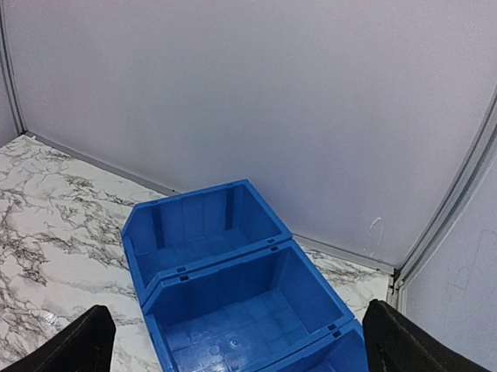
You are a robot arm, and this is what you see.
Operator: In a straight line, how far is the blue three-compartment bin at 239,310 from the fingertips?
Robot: About 39.0 centimeters
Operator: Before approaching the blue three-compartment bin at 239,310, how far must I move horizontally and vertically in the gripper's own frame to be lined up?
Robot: Right by 0.4 centimeters, down by 30.4 centimeters
